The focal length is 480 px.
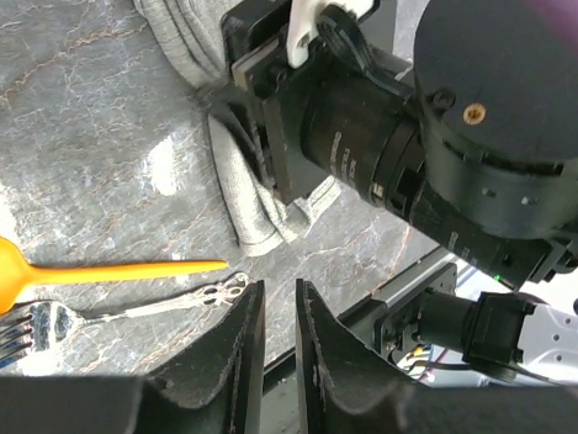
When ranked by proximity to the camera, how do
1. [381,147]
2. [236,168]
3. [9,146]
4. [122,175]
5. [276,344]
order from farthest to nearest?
[276,344] → [236,168] → [122,175] → [9,146] → [381,147]

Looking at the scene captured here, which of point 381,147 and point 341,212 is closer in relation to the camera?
point 381,147

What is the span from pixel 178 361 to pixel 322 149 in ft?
0.434

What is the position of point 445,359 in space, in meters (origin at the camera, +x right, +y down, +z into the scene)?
(0.204, 0.186, 0.625)

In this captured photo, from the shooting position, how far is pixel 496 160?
0.371ft

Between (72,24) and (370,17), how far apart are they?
0.471 ft

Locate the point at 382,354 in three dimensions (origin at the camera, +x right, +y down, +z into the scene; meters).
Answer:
(0.102, 0.150, 0.523)

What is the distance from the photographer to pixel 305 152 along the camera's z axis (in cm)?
21.3

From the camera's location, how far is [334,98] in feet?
0.634

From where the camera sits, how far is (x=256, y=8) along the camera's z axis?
7.31 inches

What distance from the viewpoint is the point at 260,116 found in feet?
0.646

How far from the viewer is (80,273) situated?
0.807ft

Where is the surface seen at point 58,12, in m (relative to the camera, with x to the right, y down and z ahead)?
(-0.110, -0.097, 0.229)

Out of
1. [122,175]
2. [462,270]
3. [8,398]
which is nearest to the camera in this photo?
[8,398]

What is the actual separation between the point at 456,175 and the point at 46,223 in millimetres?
199

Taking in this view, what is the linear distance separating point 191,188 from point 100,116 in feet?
0.239

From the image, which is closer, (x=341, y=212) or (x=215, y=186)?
(x=215, y=186)

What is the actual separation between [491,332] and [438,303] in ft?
0.235

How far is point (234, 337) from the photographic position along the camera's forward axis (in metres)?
0.098

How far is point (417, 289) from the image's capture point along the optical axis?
22.27 inches

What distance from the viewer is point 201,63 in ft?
0.948

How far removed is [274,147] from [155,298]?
5.52 inches

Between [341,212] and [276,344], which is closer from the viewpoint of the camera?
[276,344]
